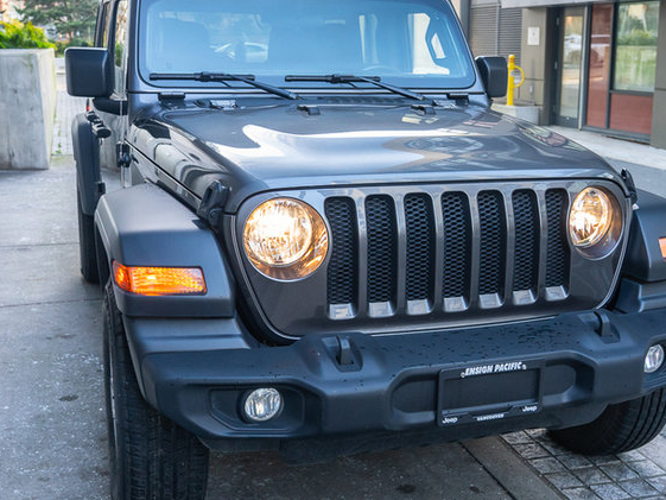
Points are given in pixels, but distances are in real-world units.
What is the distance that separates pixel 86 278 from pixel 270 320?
4.11 m

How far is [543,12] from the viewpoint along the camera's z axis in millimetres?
18281

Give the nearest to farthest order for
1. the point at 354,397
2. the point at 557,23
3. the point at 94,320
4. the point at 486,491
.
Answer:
the point at 354,397, the point at 486,491, the point at 94,320, the point at 557,23

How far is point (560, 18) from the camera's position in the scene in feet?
59.6

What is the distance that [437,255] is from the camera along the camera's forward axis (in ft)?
9.69

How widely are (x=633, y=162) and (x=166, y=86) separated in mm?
10533

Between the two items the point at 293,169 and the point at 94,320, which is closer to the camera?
the point at 293,169

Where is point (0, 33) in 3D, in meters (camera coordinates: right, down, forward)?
(-5.26, -3.43, 14.34)

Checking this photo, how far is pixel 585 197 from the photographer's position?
3.19 meters

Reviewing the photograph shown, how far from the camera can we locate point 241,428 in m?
2.76

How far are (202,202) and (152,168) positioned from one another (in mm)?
888

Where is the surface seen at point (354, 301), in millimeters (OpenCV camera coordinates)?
(72, 170, 2944)

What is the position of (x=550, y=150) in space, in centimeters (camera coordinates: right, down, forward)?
(84, -38, 337)

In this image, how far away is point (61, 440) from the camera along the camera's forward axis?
413 cm

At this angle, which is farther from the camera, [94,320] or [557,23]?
[557,23]

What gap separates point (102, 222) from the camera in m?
3.35

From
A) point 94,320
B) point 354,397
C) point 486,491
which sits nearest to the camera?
point 354,397

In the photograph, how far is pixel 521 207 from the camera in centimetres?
311

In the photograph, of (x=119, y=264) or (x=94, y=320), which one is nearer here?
(x=119, y=264)

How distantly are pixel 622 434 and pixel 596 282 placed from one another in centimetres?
85

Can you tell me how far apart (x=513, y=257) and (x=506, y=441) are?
138 centimetres

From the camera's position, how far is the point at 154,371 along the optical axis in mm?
2694

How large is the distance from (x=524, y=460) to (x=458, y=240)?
1399mm
